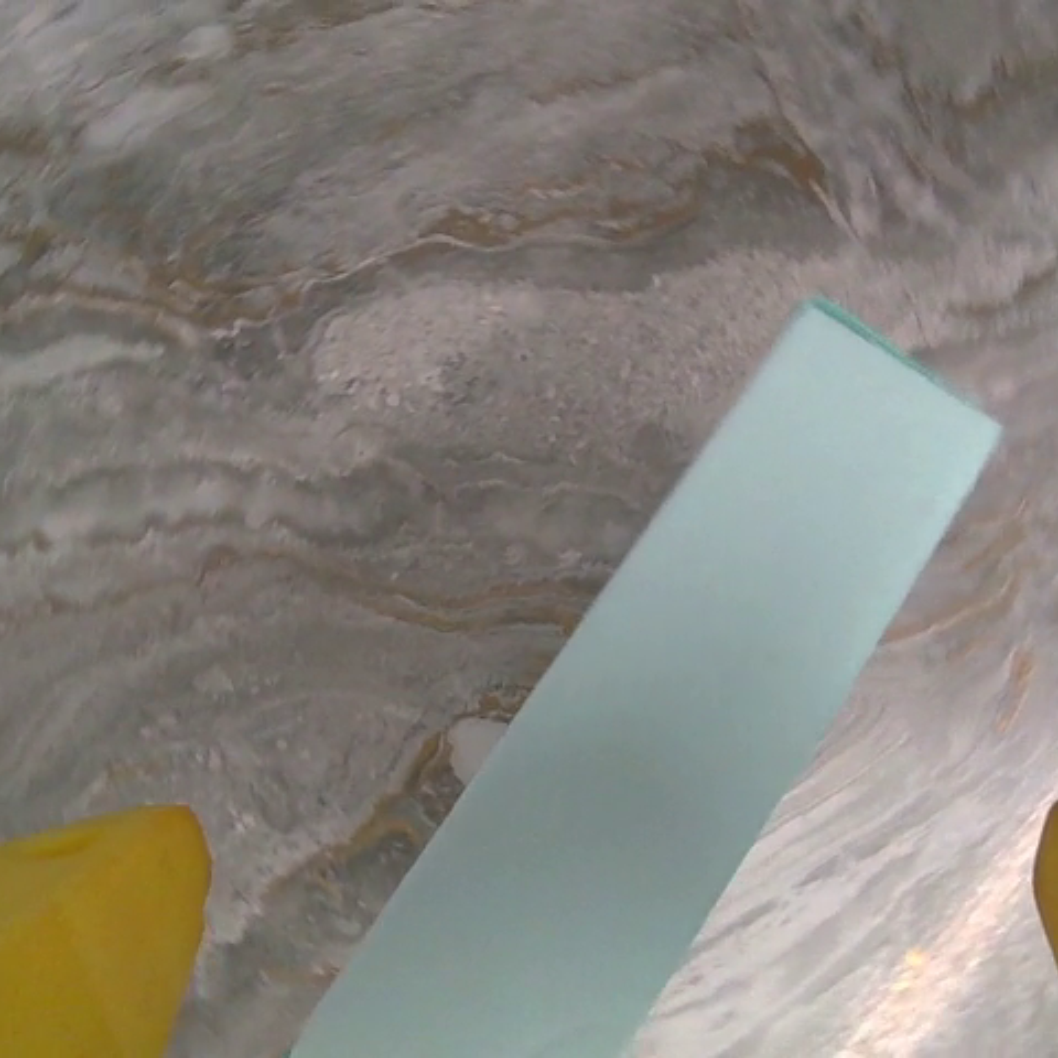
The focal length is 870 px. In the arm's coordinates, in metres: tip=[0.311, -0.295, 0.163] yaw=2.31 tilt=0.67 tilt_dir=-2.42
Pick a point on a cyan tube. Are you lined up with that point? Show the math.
Cyan tube: pixel (538, 926)
Where the gripper would land if it went straight down: (613, 819)
Error right in the image ≈ -0.011 m
Error up in the image ≈ -0.015 m
Image right, in the arm's axes = (cos(yaw), sin(yaw)) = (cos(2.31), sin(2.31)) = (-0.674, 0.739)
Image up, in the arm's axes = (-sin(yaw), cos(yaw)) = (-0.739, -0.674)
Move = error right × image right + error up × image up = -0.011 × (-0.674, 0.739) + (-0.015) × (-0.739, -0.674) = (0.018, 0.002) m
Goal = tip + move = (0.311, -0.295) + (0.018, 0.002) = (0.329, -0.293) m
Distance to move = √(0.018² + 0.002²) = 0.018 m
Lined up (within 0.02 m)? 0.018 < 0.02, so yes
